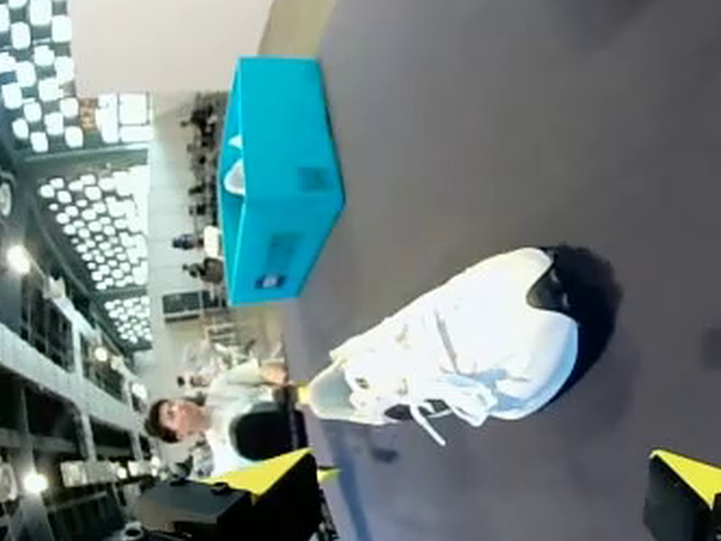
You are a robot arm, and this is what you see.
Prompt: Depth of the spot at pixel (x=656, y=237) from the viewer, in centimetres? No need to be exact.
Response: 21

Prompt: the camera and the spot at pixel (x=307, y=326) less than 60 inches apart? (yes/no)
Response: Yes

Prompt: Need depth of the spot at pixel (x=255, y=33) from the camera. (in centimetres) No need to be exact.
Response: 525

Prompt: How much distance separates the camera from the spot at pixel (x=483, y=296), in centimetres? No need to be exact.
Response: 26

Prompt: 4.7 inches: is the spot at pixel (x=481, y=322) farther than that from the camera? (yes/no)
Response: Yes

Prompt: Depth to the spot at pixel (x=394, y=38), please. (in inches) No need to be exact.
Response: 19

